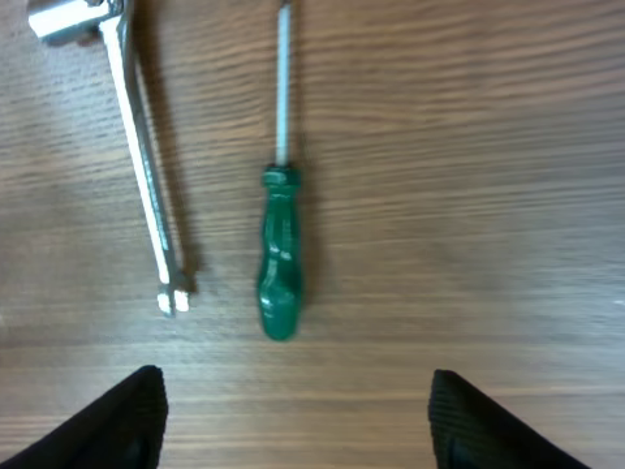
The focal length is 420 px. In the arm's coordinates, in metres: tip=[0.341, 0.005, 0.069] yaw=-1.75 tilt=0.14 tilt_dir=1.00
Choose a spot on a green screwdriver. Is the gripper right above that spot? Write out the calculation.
Green screwdriver: pixel (281, 275)
Where the gripper would land: (324, 243)
Offset right in the picture ~ -0.015 m
Offset up in the picture ~ -0.007 m
Picture right, in the arm's axes = (cos(yaw), sin(yaw)) = (cos(-1.75), sin(-1.75)) = (-0.178, -0.984)
Picture up, in the arm's axes = (-sin(yaw), cos(yaw)) = (0.984, -0.178)
Move = offset right * picture right + offset up * picture up = -0.015 * (-0.178, -0.984) + (-0.007) * (0.984, -0.178) = (-0.004, 0.016) m
New position = tip + move = (0.341, 0.005) + (-0.004, 0.016) = (0.337, 0.021) m
Distance to move = sqrt((-0.004)**2 + 0.016**2) = 0.016 m
Lined up (within 0.02 m)? 0.016 < 0.02, so yes
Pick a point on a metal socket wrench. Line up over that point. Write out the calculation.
Metal socket wrench: pixel (64, 20)
Where the gripper would land: (324, 243)
Offset right in the picture ~ -0.090 m
Offset up in the picture ~ 0.082 m
Picture right, in the arm's axes = (cos(yaw), sin(yaw)) = (cos(-1.75), sin(-1.75)) = (-0.178, -0.984)
Picture up, in the arm's axes = (-sin(yaw), cos(yaw)) = (0.984, -0.178)
Move = offset right * picture right + offset up * picture up = -0.090 * (-0.178, -0.984) + 0.082 * (0.984, -0.178) = (0.097, 0.074) m
New position = tip + move = (0.341, 0.005) + (0.097, 0.074) = (0.438, 0.079) m
Distance to move = sqrt(0.097**2 + 0.074**2) = 0.122 m
Already lined up (within 0.02 m)? 0.122 >= 0.02, so no
